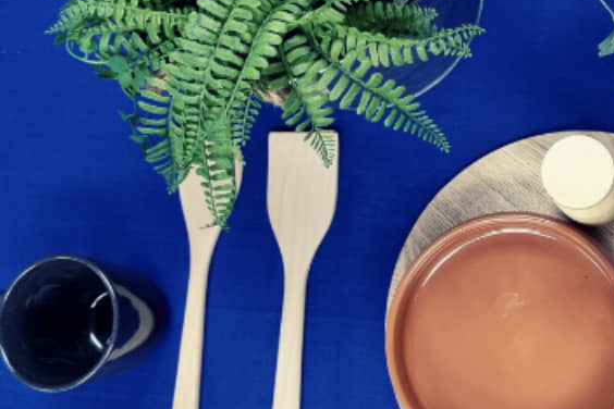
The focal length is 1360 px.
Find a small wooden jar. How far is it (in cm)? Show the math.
Pixel: (584, 180)
Endpoints: (557, 140), (610, 221)
Span in pixels = sqrt((610 - 557)^2 + (221 - 140)^2) = 97 px
Actual span ≈ 7.1 cm
Distance = focal length * actual span / span in pixels = 1360 * 7.1 / 97 = 99.5 cm
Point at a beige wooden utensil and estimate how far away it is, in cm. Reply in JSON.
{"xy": [296, 246], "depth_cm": 111.0}
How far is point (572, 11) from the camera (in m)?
1.097
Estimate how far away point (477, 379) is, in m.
1.024
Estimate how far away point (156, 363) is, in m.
1.135
